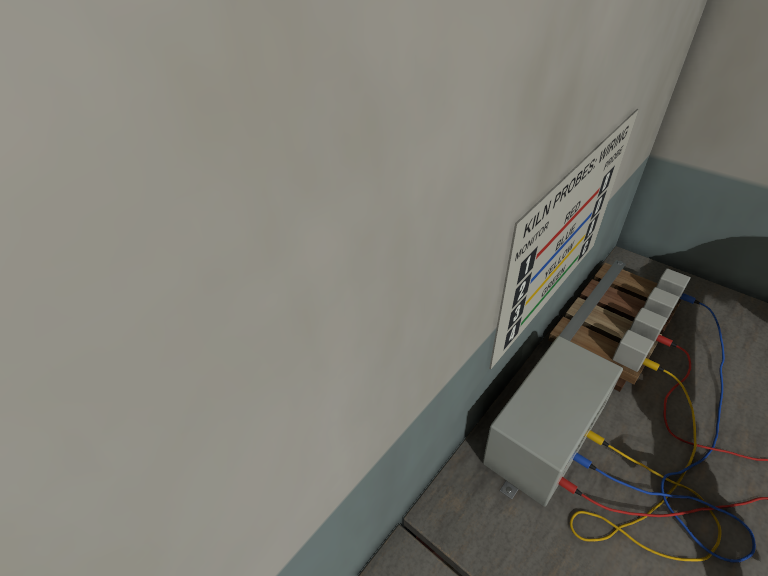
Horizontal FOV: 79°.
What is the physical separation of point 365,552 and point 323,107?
2.164 feet

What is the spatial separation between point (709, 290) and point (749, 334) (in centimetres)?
13.9

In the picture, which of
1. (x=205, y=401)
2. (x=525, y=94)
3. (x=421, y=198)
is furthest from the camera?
(x=525, y=94)

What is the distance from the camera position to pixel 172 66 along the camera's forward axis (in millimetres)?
194

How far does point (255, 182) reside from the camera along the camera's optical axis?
0.825 feet

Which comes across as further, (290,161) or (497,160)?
(497,160)

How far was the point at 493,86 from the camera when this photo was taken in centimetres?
40.2

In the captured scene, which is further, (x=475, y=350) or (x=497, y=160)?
(x=475, y=350)

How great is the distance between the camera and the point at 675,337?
3.312 feet

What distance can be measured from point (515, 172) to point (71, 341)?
17.65 inches

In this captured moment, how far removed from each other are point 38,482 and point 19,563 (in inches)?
2.01

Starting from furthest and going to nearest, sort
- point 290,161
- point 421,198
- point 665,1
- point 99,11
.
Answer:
point 665,1 > point 421,198 > point 290,161 > point 99,11

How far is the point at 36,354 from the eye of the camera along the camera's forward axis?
20.1 cm

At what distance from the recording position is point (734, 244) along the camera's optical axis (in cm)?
106.8

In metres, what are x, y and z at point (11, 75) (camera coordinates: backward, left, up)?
(-0.156, 0.124, 0.071)

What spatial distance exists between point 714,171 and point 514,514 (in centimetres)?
83.9

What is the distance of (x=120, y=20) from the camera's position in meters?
0.17

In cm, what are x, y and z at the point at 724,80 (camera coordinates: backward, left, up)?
(-91.6, -66.7, 40.7)

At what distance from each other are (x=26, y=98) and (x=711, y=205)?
4.093 ft

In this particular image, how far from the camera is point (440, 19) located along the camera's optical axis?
31.1cm

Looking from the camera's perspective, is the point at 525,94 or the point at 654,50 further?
the point at 654,50

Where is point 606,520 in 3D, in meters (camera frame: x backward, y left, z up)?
(-0.741, -0.353, -0.368)

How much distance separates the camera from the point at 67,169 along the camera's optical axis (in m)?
0.18
